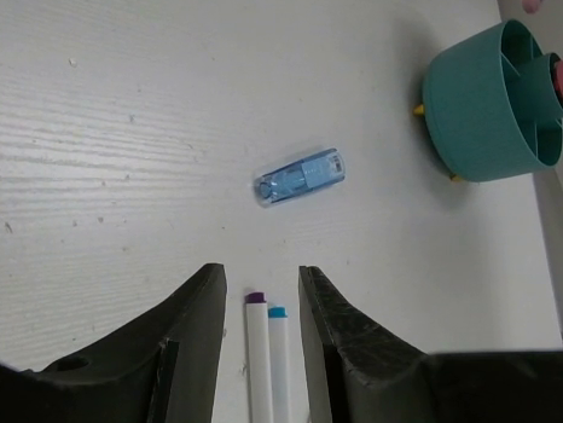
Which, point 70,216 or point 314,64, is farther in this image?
point 314,64

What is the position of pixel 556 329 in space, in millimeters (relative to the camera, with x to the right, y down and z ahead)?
(383, 164, 652)

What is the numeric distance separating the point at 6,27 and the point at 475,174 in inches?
16.30

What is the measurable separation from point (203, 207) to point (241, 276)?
0.164 ft

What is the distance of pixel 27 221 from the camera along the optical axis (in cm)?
22.2

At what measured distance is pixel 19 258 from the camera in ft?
0.711

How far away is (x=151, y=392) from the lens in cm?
7.0

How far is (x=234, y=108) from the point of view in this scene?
1.058 feet

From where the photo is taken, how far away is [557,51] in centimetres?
72.9

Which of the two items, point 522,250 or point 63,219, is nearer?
point 63,219

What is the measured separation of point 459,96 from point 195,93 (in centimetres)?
26.0

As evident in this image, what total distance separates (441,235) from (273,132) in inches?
9.05

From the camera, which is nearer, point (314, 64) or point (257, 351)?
point (257, 351)

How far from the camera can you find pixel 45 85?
0.239 metres

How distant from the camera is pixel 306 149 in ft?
1.194

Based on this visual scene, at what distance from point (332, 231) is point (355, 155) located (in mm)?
77

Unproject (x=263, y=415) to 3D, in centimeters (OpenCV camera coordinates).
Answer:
(-1.1, 12.5, 28.7)

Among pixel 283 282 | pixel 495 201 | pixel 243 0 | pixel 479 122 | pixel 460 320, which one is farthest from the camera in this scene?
pixel 495 201

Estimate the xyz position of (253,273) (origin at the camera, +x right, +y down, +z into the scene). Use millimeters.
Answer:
(-19, 41, 307)

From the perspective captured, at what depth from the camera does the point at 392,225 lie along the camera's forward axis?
42.3cm

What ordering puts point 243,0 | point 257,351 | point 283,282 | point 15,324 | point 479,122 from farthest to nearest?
point 479,122
point 243,0
point 283,282
point 257,351
point 15,324

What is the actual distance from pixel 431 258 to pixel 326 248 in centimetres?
15.0

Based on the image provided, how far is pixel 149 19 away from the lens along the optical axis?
11.38 inches
